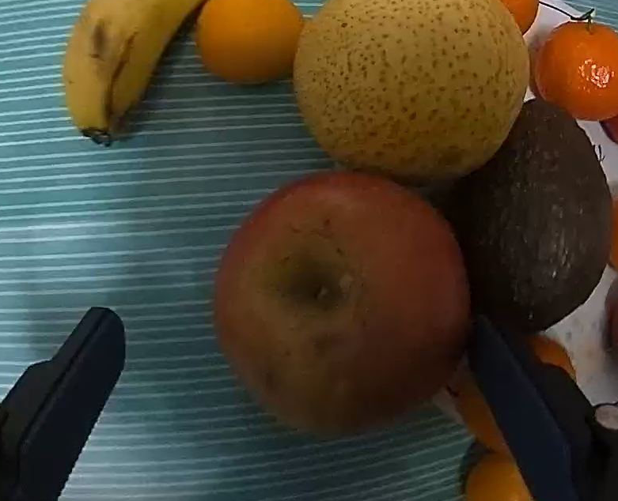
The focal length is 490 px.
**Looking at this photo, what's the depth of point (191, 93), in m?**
approximately 0.154 m

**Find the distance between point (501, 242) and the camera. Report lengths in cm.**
approximately 12.3 cm

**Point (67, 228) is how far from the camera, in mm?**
approximately 140 mm

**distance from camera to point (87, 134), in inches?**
approximately 5.2 in

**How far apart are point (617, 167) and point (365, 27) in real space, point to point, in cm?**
approximately 16.2 cm

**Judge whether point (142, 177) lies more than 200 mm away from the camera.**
no

